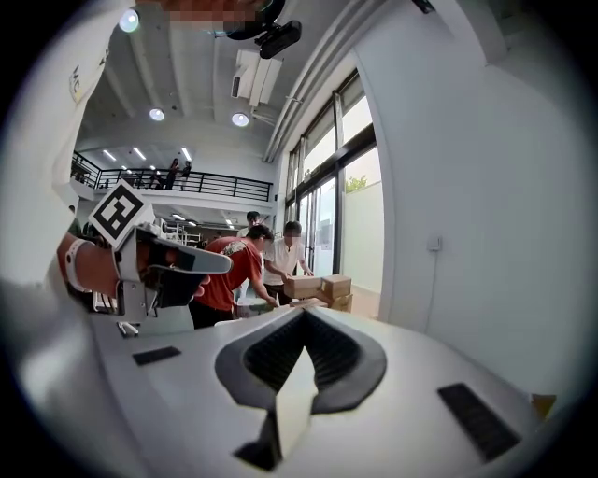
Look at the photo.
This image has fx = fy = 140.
| balcony railing in frame | Yes |
